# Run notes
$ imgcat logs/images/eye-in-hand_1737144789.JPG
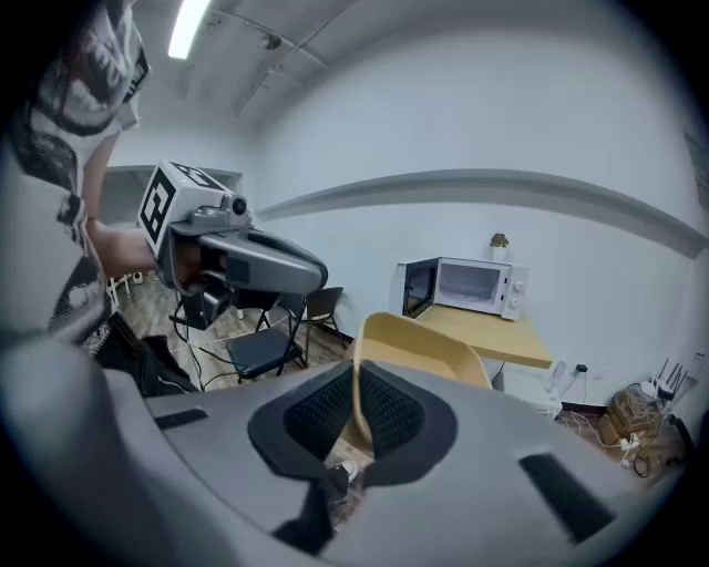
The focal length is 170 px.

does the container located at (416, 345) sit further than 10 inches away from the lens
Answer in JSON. {"estimate": false}
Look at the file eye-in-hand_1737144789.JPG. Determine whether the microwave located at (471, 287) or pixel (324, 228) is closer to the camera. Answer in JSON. {"estimate": "microwave located at (471, 287)"}
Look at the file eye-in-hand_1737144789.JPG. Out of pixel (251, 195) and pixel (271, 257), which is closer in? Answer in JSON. {"estimate": "pixel (271, 257)"}
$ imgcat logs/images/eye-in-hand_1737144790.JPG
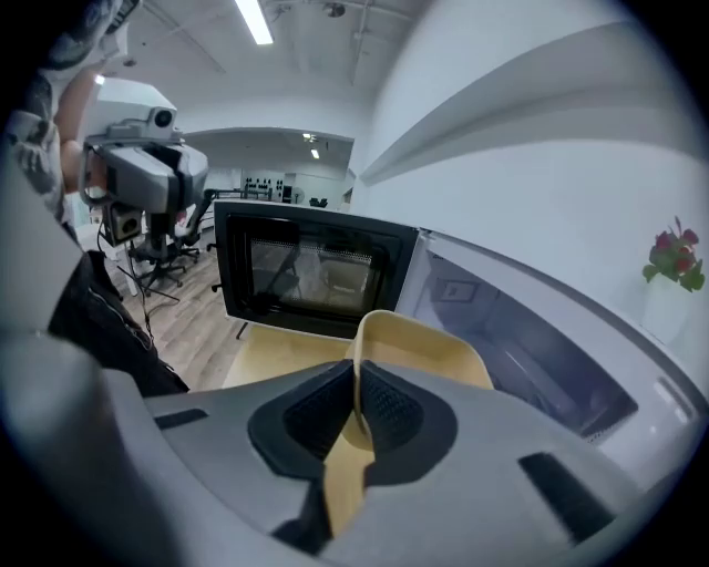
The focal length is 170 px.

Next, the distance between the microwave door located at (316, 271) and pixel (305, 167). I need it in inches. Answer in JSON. {"estimate_in": 189.6}
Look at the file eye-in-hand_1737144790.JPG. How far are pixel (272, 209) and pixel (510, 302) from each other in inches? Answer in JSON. {"estimate_in": 20.9}
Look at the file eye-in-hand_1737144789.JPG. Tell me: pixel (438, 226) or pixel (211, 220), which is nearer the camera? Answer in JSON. {"estimate": "pixel (211, 220)"}
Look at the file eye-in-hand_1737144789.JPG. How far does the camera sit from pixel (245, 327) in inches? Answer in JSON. {"estimate_in": 72.8}
